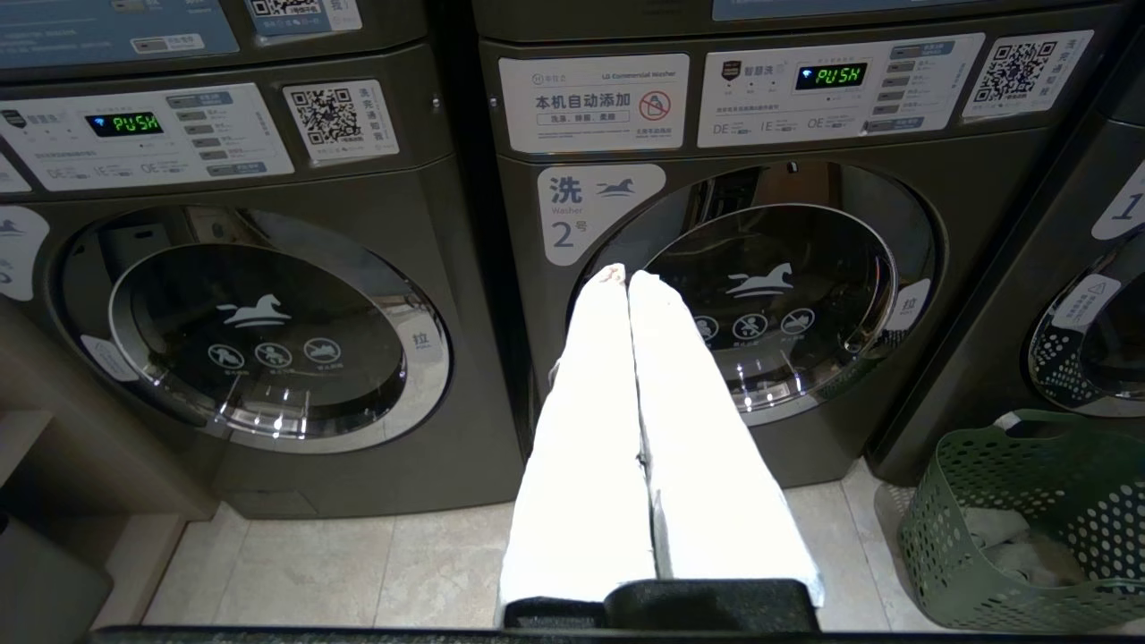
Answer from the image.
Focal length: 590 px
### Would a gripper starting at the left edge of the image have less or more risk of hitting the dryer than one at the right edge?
Less.

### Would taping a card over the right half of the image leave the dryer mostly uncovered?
No.

